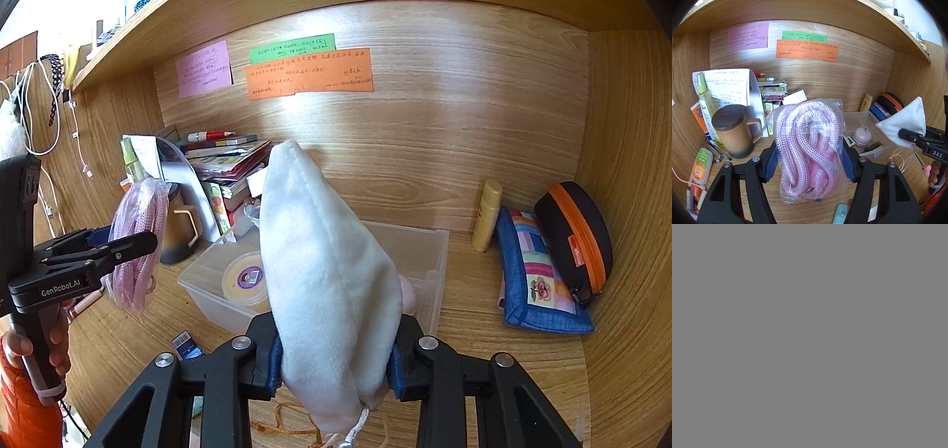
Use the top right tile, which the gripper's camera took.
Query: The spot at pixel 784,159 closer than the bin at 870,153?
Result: Yes.
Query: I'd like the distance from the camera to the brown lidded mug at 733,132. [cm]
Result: The camera is 17.4cm from the brown lidded mug at 733,132.
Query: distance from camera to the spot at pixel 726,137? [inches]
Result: Maybe 6.6in.
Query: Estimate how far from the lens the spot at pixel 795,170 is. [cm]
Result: Close to 8.6cm.
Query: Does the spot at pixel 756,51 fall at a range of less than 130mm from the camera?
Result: No.
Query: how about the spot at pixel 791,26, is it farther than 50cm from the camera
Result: No.
